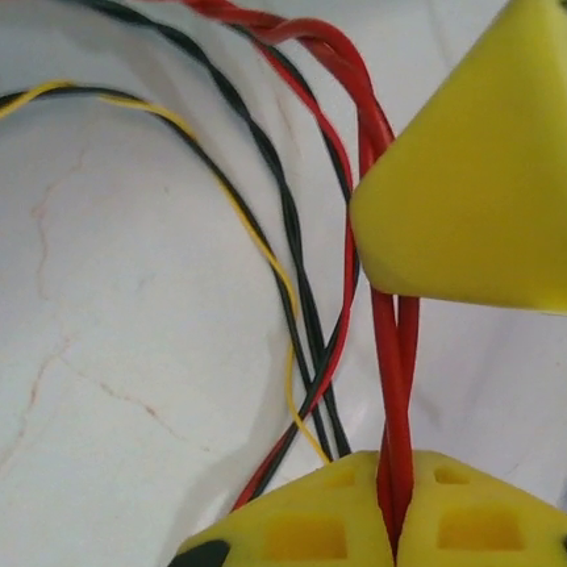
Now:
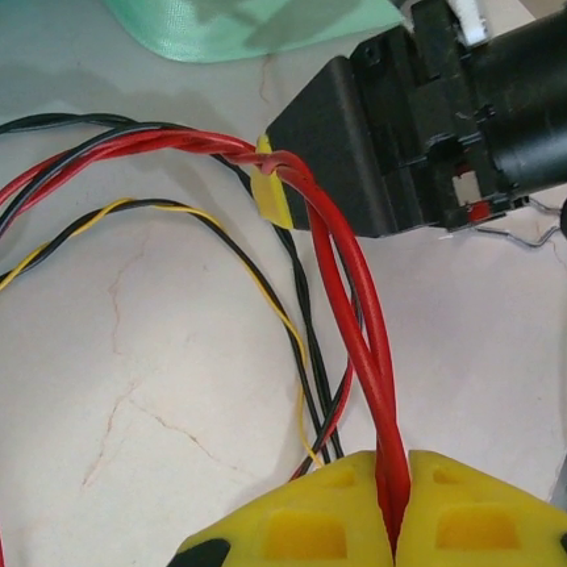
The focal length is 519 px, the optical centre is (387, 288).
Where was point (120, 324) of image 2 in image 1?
[49, 258]
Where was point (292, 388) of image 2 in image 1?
[278, 345]
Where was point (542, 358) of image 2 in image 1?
[563, 318]
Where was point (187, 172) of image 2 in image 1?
[143, 62]
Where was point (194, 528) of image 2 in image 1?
[152, 527]
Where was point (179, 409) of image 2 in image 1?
[132, 374]
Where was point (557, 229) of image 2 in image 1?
out of view
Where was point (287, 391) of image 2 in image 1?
[273, 352]
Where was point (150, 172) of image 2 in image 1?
[91, 57]
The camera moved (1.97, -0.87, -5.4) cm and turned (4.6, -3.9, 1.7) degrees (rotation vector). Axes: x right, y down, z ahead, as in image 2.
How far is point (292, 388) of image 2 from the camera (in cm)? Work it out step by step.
Match in image 1: (278, 345)
Lens distortion: small
With the camera's turn undone = (278, 345) rotated by (-4.6, 3.9, -1.7) degrees = (316, 389)
Shift in x = 316 - 292 = 24 px
Pixels from centre = 316 - 387 = -71 px
Depth = (focal length × move right - pixels from centre × move ahead) / shift = (519 × 1.97 - (-71) × (-5.4)) / 24 = (1022.43 - 383.4) / 24 = 639.03 / 24 = 26.6 cm
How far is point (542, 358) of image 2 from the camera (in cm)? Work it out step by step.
Match in image 1: (563, 318)
Lens distortion: small
With the camera's turn undone = (563, 318) rotated by (-4.6, 3.9, -1.7) degrees = (606, 355)
Shift in x = 606 - 542 = 64 px
Pixels from centre = 606 - 387 = 219 px
Depth = (focal length × move right - pixels from centre × move ahead) / shift = (519 × 1.97 - 219 × (-5.4)) / 64 = (1022.43 - (-1182.6)) / 64 = 2205.03 / 64 = 34.5 cm
